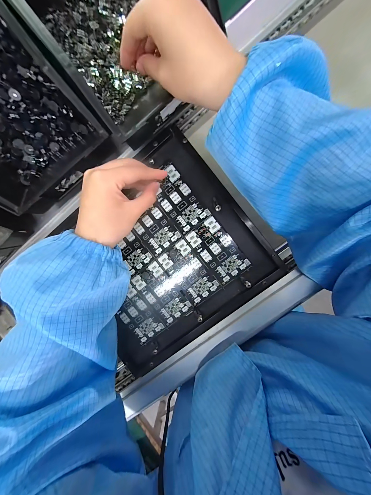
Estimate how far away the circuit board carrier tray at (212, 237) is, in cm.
28.0
